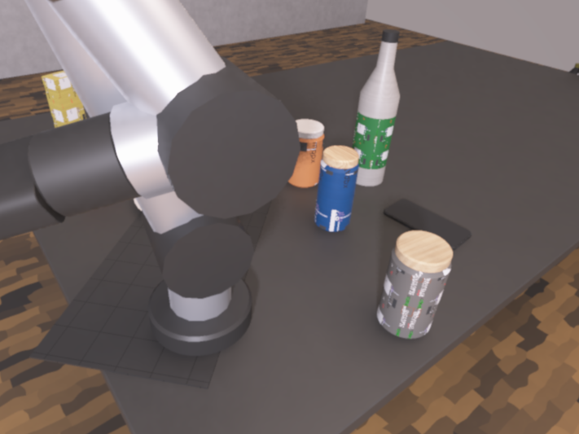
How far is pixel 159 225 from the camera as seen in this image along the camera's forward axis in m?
0.458

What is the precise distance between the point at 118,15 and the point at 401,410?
3.915ft

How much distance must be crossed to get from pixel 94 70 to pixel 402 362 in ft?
1.568

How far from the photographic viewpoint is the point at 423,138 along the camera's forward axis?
1.136 metres

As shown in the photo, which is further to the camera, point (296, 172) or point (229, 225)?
point (296, 172)

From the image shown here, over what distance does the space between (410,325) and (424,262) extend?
0.338 feet

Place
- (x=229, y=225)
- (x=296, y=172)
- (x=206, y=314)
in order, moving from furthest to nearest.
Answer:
(x=296, y=172) → (x=206, y=314) → (x=229, y=225)

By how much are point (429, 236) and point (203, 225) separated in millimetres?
290

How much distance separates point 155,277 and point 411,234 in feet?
1.240

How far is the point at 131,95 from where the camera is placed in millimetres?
322

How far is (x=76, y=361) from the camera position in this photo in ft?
1.739

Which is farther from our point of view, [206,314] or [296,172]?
[296,172]

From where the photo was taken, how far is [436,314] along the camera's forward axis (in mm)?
631

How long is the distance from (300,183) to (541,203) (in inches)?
19.61

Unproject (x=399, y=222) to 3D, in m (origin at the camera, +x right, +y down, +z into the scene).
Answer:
(0.205, 0.010, 0.812)

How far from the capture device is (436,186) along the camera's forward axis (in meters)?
0.934

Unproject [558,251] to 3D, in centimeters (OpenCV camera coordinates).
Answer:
(47.3, 6.0, 77.2)

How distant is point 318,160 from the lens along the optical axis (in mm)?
870

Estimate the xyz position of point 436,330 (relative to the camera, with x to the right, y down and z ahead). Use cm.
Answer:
(20.3, 15.8, 60.6)

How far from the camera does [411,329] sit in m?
0.574

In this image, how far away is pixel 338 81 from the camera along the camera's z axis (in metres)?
1.495

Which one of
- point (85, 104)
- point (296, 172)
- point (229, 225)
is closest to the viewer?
point (85, 104)
